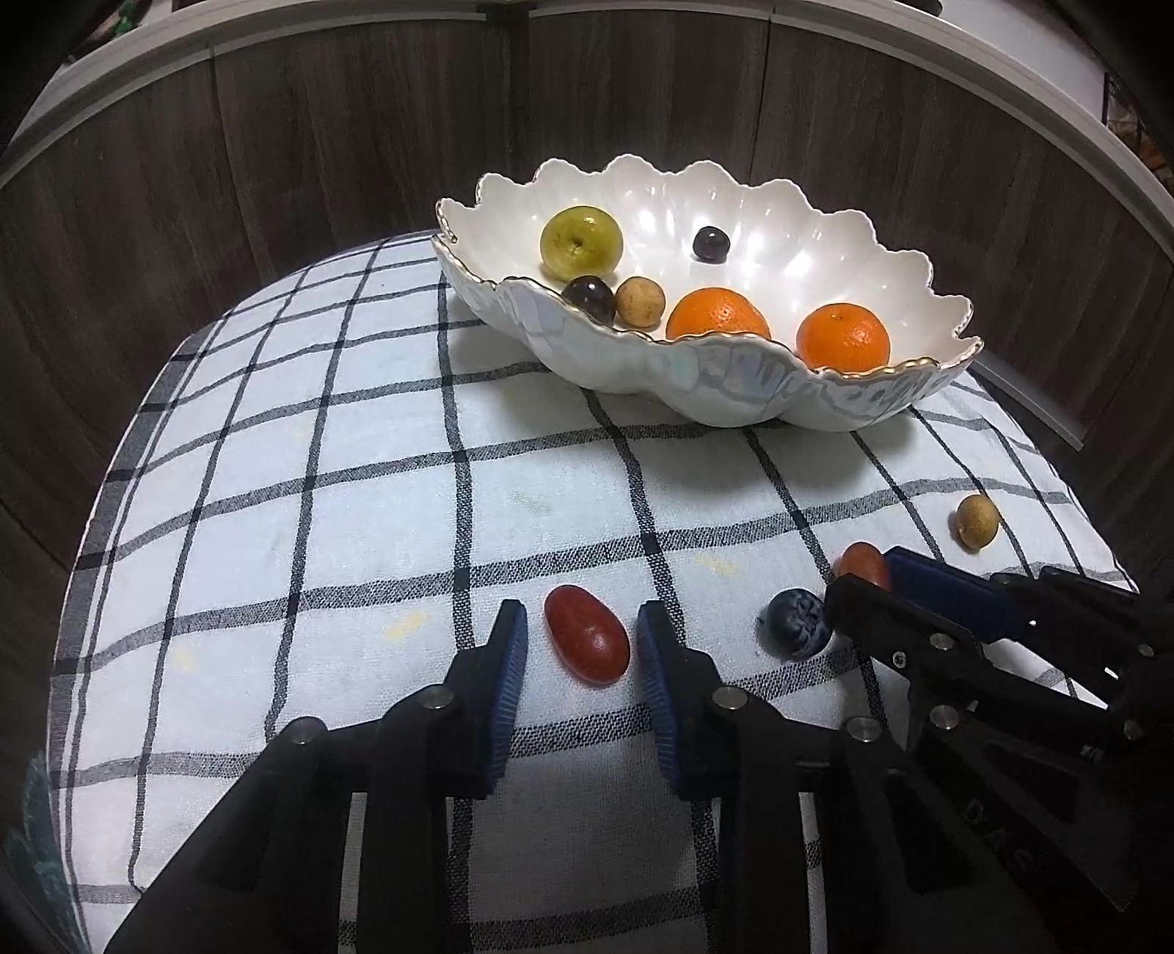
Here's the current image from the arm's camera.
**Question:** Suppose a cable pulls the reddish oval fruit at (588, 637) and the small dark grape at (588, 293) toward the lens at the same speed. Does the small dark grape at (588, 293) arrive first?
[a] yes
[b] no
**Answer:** b

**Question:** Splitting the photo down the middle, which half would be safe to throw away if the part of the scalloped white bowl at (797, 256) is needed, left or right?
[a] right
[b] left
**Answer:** b

